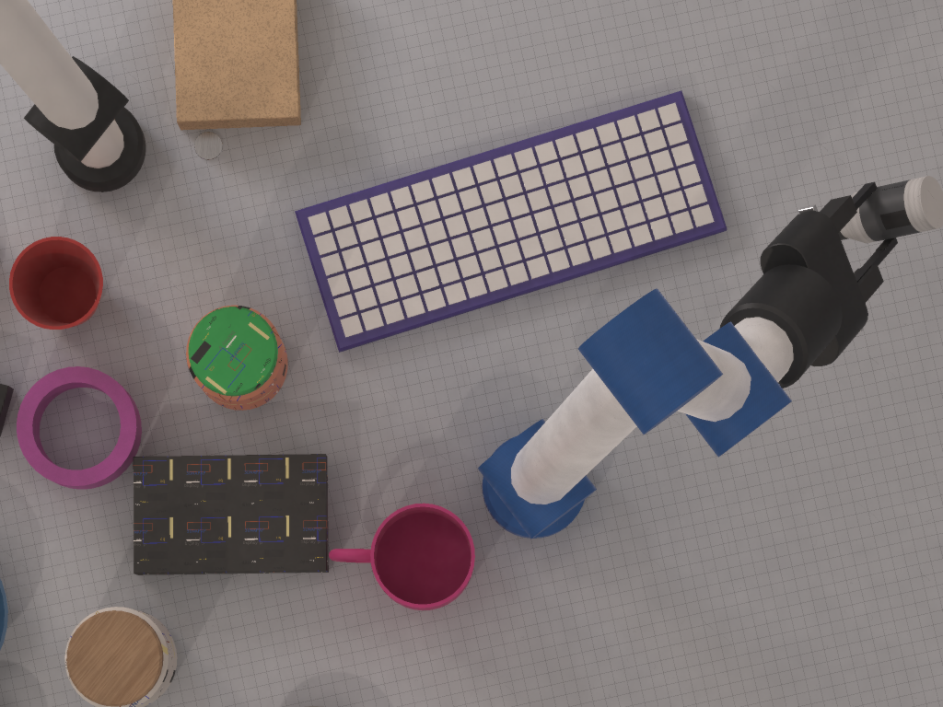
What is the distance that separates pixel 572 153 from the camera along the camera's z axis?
2.863 m

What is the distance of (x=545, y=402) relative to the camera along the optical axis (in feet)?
9.375

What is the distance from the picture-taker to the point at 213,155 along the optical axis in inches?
113.22

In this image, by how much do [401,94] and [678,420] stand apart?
37.8cm

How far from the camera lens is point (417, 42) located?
2889 millimetres

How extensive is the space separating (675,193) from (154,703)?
63.7cm

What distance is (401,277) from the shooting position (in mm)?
2854

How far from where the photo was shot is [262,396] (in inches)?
109.78

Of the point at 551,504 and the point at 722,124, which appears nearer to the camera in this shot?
the point at 551,504

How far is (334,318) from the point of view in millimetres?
2850

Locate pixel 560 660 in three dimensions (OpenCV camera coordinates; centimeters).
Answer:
(7.7, 26.8, 283.4)

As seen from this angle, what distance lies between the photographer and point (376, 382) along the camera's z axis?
2.858m

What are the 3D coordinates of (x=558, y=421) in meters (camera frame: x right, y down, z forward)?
(0.066, 0.051, 2.469)

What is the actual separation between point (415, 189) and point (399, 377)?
0.166 metres

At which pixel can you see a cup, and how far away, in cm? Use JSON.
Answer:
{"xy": [56, 283], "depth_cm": 286.1}

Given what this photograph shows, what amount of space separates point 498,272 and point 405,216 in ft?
0.313
